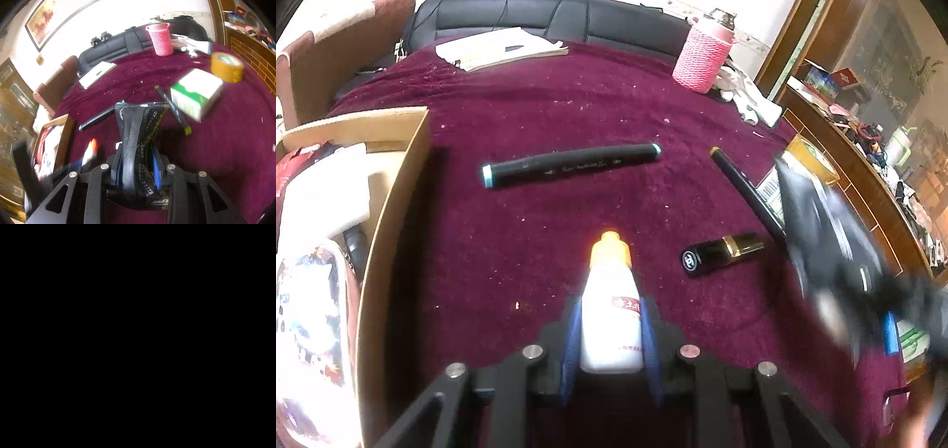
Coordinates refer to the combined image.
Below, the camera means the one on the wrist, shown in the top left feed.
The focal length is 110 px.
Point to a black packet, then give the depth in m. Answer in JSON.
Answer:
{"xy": [138, 137], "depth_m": 0.093}

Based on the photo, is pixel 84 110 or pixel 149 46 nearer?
pixel 84 110

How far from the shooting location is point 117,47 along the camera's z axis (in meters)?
1.123

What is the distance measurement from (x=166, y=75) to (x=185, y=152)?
0.229 m

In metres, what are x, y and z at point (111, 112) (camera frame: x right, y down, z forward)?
(-0.064, -0.015, 0.269)

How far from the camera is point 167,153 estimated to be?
170mm

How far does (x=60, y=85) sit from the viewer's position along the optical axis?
115.3 cm

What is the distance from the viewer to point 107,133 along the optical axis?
24.0cm

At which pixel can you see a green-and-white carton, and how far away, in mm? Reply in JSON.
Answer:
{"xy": [195, 93], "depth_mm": 169}

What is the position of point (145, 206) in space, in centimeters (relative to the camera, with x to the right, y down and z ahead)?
(0.8, 7.4, 6.6)

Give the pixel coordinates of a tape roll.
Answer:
[226, 67]

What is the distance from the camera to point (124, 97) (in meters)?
0.297

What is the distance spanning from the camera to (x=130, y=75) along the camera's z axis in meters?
0.366

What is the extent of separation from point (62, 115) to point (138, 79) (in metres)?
0.362

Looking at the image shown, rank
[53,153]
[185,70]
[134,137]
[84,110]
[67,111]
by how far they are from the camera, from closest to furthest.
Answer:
[134,137] → [53,153] → [185,70] → [84,110] → [67,111]

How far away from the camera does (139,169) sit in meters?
0.082

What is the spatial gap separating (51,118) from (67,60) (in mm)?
957

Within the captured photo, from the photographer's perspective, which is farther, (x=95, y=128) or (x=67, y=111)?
(x=67, y=111)

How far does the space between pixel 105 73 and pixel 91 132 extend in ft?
1.074

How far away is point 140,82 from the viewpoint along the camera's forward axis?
1.037ft
